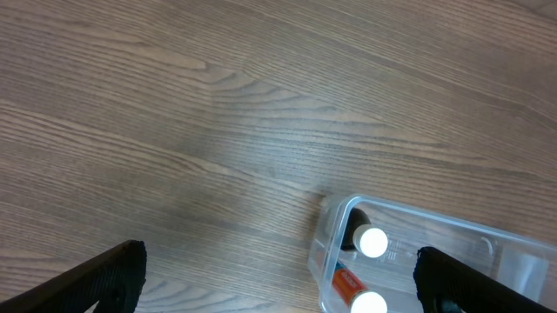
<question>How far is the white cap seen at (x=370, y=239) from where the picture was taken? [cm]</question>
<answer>28.0 centimetres</answer>
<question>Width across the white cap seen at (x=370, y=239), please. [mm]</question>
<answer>36 millimetres</answer>
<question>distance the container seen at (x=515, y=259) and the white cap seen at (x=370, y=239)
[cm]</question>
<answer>29.3 centimetres</answer>
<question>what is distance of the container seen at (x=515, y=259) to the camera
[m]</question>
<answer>0.408 metres</answer>
